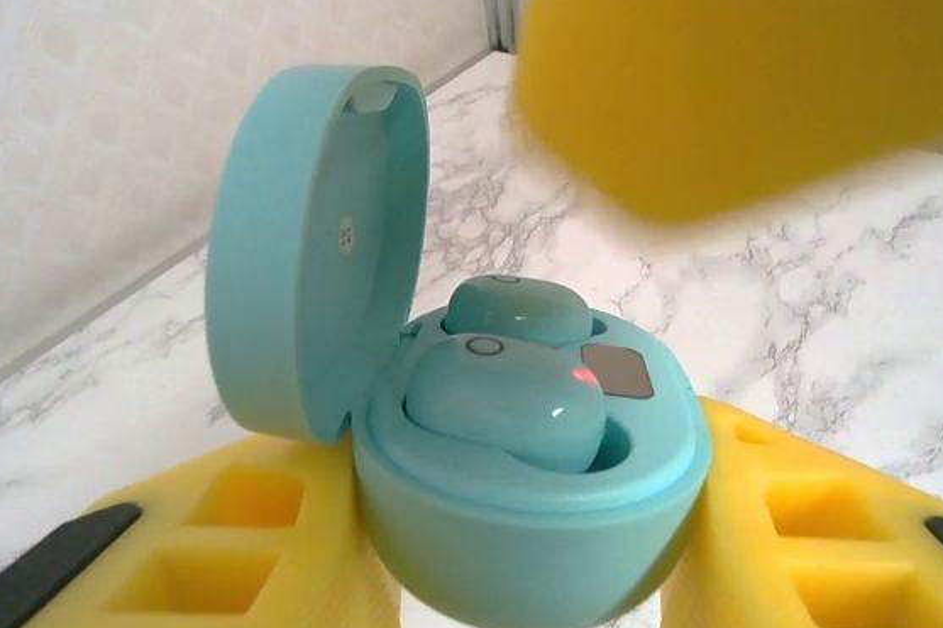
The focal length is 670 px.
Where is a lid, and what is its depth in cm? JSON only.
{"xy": [361, 149], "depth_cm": 8.6}
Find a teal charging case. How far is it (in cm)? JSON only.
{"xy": [515, 547], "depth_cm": 5.6}
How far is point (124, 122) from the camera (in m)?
0.537
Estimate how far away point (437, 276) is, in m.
0.539
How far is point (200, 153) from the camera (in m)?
0.604
